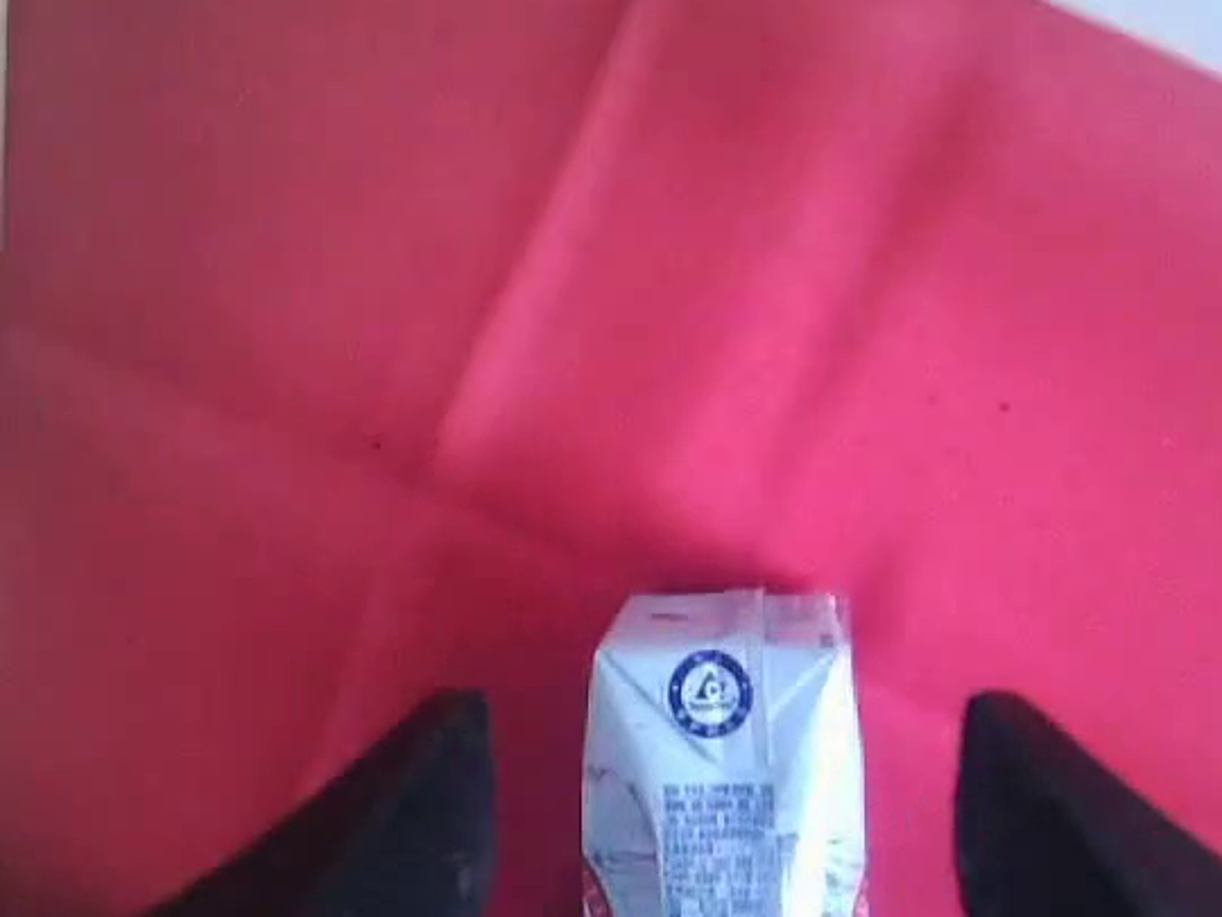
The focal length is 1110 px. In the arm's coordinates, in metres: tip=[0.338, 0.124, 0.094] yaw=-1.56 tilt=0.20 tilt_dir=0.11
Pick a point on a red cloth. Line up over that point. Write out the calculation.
Red cloth: at (460, 302)
Spot straight below the gripper: (729, 545)
Offset right in the picture ≈ -0.054 m
Offset up in the picture ≈ 0.048 m
Picture right, in the arm's axes = (cos(yaw), sin(yaw)) = (cos(-1.56), sin(-1.56)) = (0.011, -1.000)
Picture up, in the arm's axes = (-sin(yaw), cos(yaw)) = (1.000, 0.011)
Move = offset right × picture right + offset up × picture up = -0.054 × (0.011, -1.000) + 0.048 × (1.000, 0.011) = (0.047, 0.055) m
Goal = tip + move = (0.338, 0.124) + (0.047, 0.055) = (0.385, 0.179) m
Length of the move = √(0.047² + 0.055²) = 0.072 m
Lined up before moving (within 0.02 m)? 0.072 ≥ 0.02, so no
